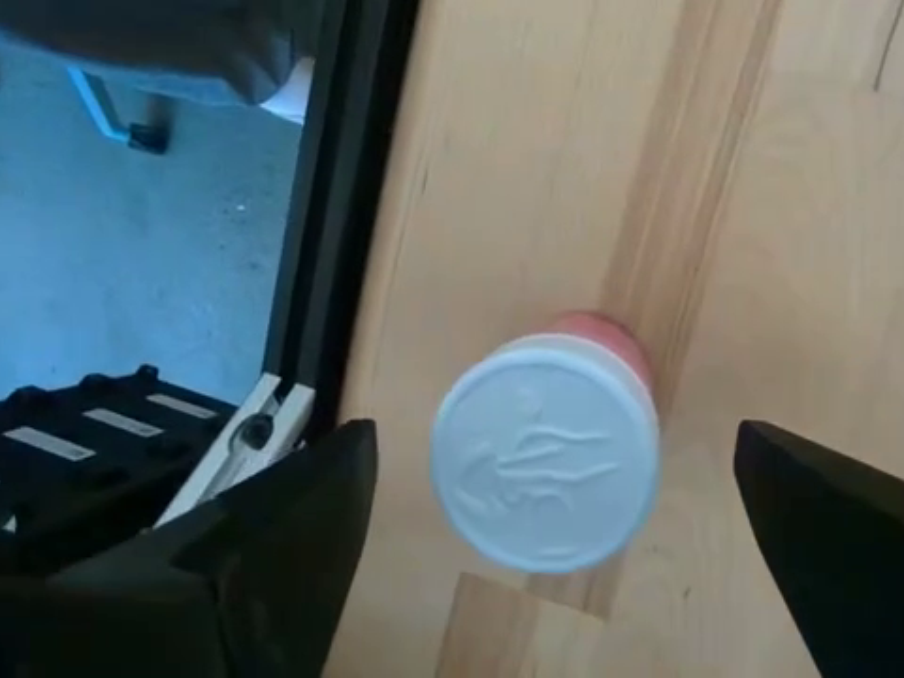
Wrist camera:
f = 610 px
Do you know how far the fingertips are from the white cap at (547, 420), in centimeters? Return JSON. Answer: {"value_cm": 1.3}
